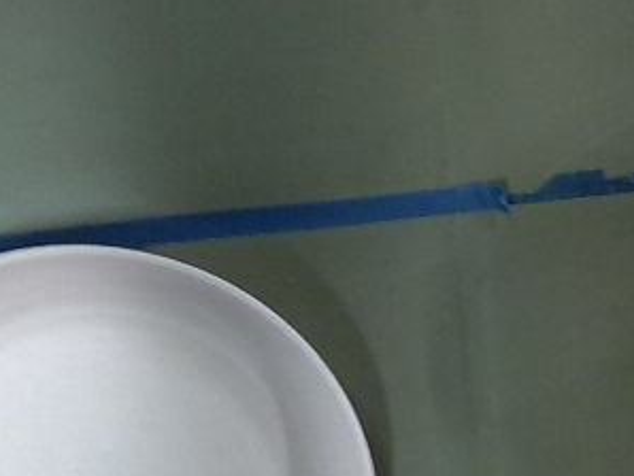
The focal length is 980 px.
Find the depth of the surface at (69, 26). Around 13.8 inches.
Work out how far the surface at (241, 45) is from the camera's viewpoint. Around 13.9 inches.
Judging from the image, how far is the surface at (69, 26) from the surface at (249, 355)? Around 5.0 inches.
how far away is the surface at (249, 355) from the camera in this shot Around 14.0 inches.
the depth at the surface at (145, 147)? Around 14.1 inches.
